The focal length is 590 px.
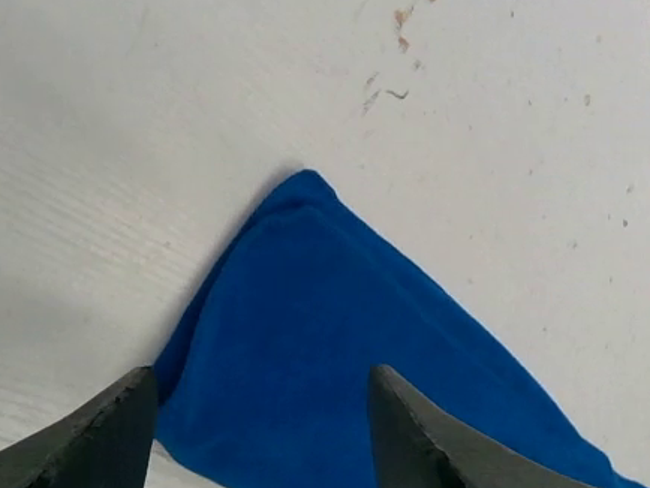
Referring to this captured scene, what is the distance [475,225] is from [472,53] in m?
0.105

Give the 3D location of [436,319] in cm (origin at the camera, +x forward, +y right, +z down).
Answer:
(35.5, 6.7, 4.6)

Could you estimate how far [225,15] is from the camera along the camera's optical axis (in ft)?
0.886

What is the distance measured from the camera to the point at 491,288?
0.387 metres

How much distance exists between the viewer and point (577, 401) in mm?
453

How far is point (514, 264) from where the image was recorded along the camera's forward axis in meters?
0.399

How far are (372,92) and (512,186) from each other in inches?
5.12

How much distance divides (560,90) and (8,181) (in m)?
0.358

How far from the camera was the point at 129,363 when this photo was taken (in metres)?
0.250

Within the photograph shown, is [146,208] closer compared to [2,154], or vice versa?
[2,154]

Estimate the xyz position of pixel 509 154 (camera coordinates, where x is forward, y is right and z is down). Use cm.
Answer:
(39.0, 12.0, -5.8)

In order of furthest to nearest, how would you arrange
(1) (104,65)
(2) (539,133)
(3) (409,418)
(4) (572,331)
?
(4) (572,331) → (2) (539,133) → (1) (104,65) → (3) (409,418)

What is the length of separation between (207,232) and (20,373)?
99mm

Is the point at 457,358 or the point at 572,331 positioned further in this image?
the point at 572,331

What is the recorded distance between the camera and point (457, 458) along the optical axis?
85mm

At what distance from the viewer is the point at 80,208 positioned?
0.774 ft

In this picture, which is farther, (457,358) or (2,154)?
(457,358)

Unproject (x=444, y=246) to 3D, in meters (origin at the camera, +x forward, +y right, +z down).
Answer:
(0.359, 0.072, 0.002)

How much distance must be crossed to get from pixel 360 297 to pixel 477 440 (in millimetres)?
226

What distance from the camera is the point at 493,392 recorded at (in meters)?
0.390

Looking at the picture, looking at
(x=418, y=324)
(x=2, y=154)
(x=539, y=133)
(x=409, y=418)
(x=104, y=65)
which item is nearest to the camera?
(x=409, y=418)

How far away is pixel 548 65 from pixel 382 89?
15.1 cm

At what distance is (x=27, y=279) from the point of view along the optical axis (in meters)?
0.225
